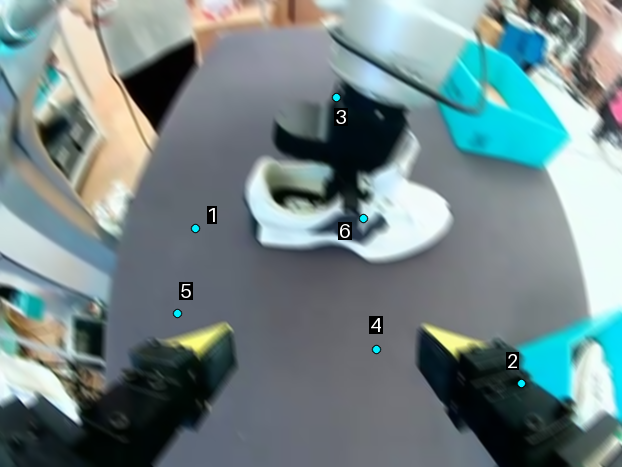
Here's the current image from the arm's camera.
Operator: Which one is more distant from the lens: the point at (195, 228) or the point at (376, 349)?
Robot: the point at (195, 228)
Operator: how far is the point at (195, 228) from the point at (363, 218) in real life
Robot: 0.256 meters
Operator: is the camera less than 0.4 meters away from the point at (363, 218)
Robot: yes
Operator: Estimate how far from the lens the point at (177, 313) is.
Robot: 0.325 meters
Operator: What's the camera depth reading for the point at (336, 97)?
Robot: 0.213 meters
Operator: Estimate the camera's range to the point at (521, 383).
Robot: 0.050 meters
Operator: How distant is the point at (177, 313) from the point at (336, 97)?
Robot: 0.338 meters
